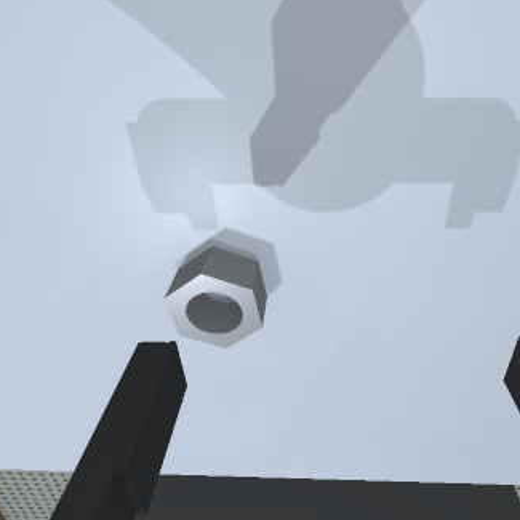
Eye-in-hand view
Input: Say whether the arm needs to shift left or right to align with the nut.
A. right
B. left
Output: B
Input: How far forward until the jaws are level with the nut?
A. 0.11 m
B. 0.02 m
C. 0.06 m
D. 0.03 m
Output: C
